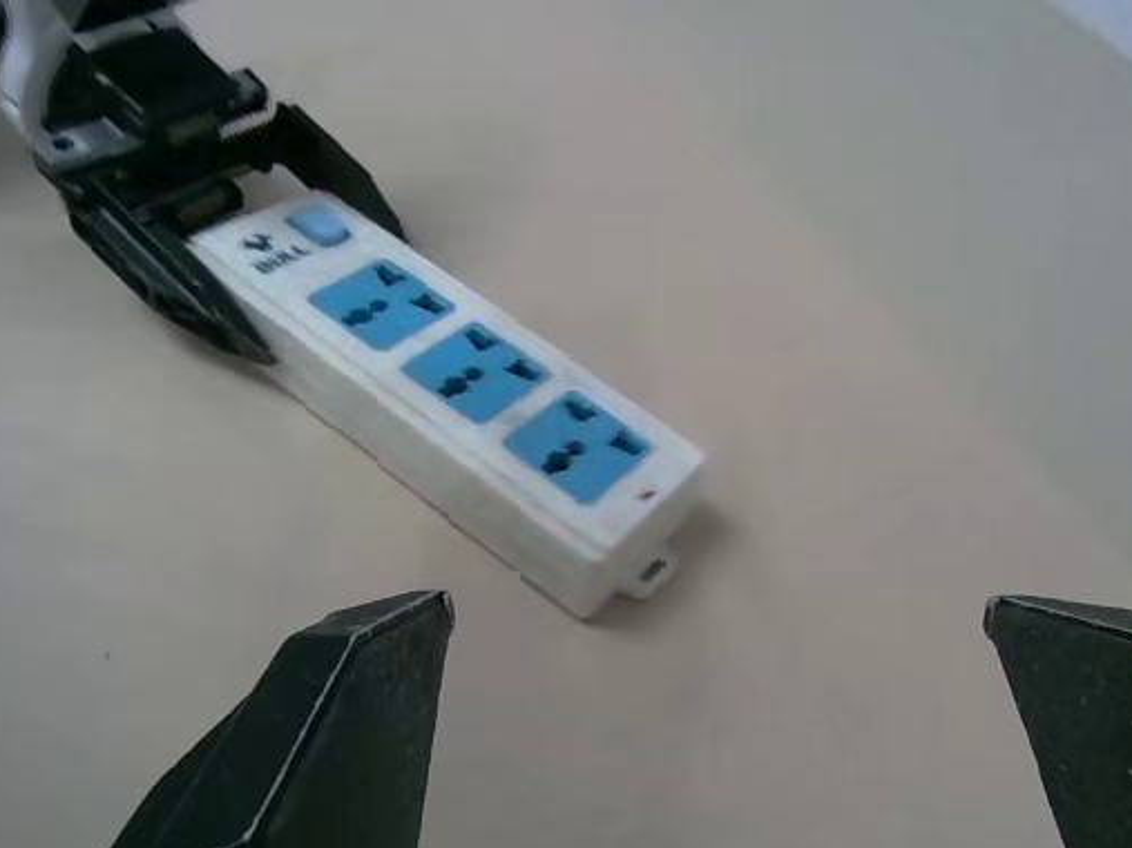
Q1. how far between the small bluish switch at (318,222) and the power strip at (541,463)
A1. 5.0 inches

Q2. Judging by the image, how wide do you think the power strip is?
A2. 2.5 inches

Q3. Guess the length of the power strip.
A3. 7.4 inches

